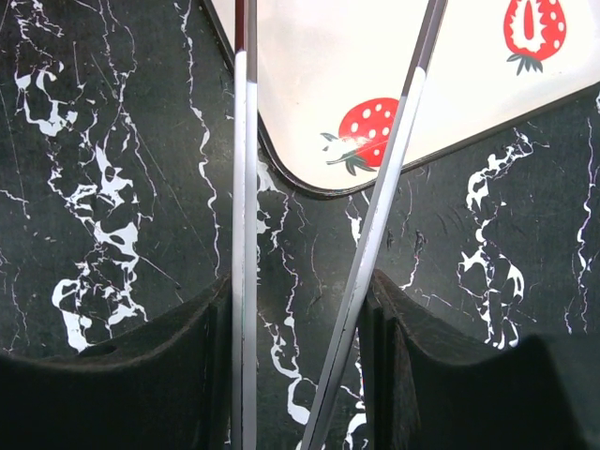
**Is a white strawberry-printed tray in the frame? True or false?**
true

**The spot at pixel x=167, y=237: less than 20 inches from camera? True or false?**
true

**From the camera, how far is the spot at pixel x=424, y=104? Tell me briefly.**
The depth at the spot at pixel x=424, y=104 is 10.6 inches.

